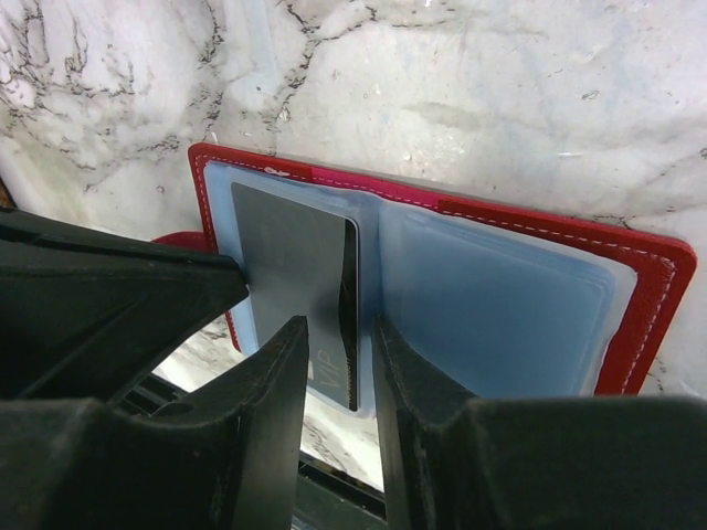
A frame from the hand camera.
please estimate depth for the surface at x=152, y=404
Write numbers in words.
=> Thirteen inches.
Tell me the distance from the viewpoint to the surface at x=524, y=80. Write numbers in words.
=> Four inches.
How far is the surface at x=119, y=288 from me, looking through this camera? Write numbers in words.
=> Six inches.
